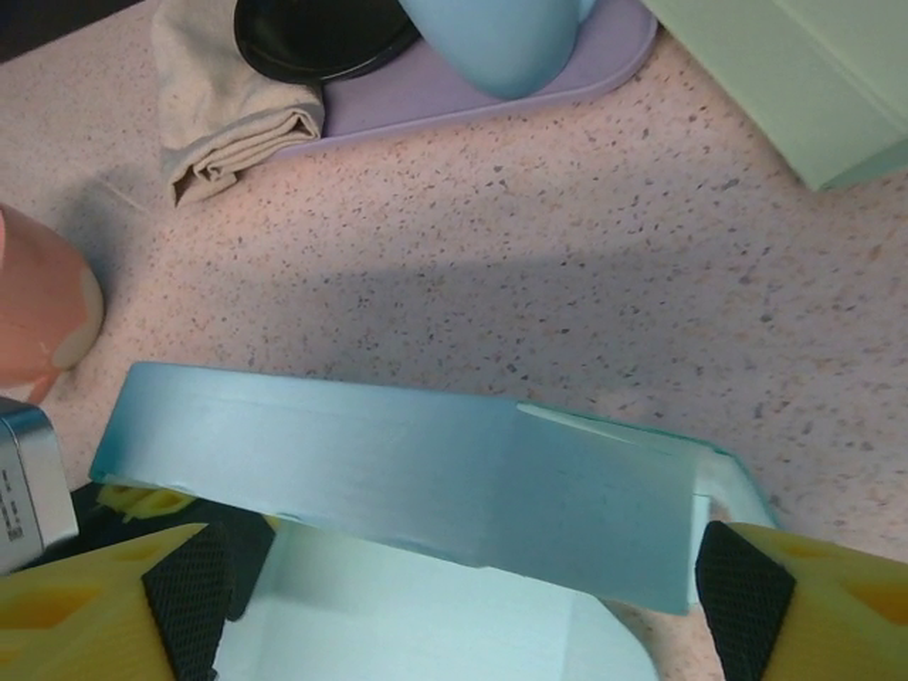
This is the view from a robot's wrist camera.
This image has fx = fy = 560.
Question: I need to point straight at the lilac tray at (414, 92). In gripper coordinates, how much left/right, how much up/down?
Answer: left 0.026 metres, up 0.062 metres

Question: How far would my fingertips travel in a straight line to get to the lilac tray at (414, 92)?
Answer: approx. 0.286 metres

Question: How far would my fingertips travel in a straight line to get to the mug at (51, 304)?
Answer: approx. 0.346 metres

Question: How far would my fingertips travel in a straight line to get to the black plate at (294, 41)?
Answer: approx. 0.350 metres

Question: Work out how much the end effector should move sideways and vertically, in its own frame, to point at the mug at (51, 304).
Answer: left 0.246 metres, down 0.051 metres

